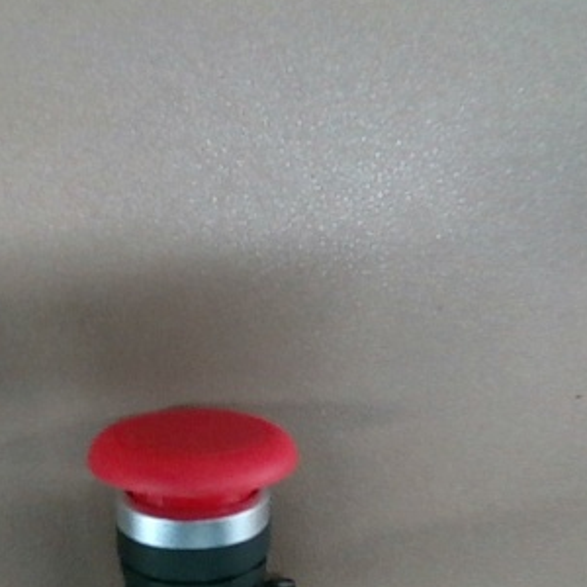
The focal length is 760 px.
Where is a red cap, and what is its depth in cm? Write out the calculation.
Position in the image: (184, 462)
Edges: (89, 463), (294, 463)
Apparent size = 294 - 89 = 205 px
True size ≈ 4.0 cm
Distance from the camera = focal length · true size / apparent size = 760 · 4.0 / 205 = 14.8 cm
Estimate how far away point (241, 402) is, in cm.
16.1
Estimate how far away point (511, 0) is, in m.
0.147
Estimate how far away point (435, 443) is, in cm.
16.5
